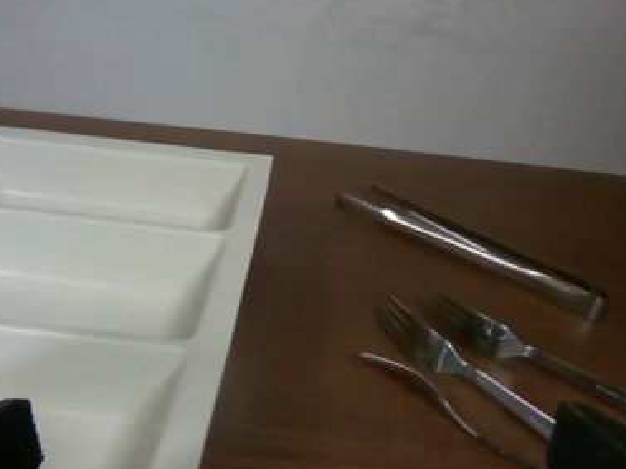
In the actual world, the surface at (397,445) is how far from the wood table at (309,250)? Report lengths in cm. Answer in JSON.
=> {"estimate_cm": 18.0}
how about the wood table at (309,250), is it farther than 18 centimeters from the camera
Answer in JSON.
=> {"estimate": true}
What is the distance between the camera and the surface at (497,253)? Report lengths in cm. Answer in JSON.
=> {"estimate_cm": 43.7}
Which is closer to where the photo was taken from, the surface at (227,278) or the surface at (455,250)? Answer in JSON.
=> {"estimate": "surface at (227,278)"}
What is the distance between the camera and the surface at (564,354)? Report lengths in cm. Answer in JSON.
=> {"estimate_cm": 36.0}
